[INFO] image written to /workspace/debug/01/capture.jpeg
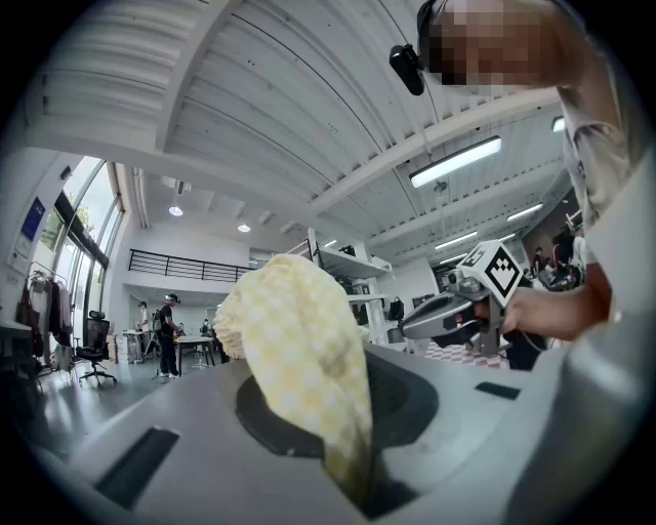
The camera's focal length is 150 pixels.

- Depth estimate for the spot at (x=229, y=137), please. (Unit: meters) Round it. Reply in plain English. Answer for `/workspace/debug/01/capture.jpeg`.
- Depth: 1.1 m.
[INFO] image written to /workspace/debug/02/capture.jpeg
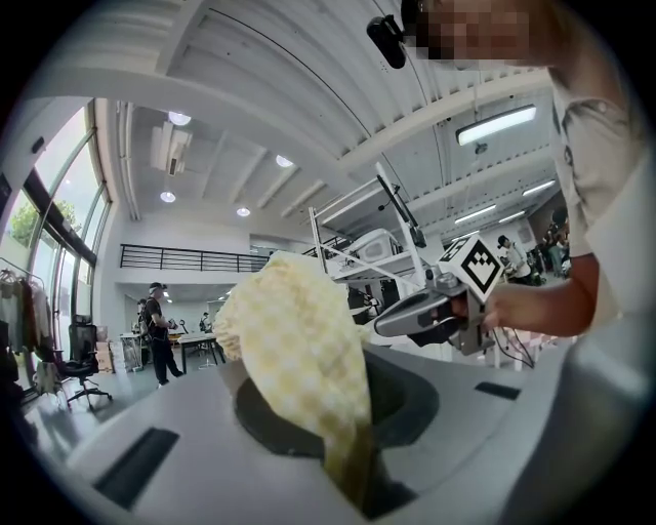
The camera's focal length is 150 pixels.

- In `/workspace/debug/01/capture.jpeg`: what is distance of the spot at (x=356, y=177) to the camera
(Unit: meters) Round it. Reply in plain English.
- The depth is 1.7 m.
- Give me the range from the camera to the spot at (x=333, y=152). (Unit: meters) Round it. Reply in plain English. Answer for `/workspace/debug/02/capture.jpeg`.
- 1.6 m from the camera.
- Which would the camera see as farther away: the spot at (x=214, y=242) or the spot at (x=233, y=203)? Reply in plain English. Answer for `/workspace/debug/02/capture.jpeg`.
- It's the spot at (x=233, y=203).
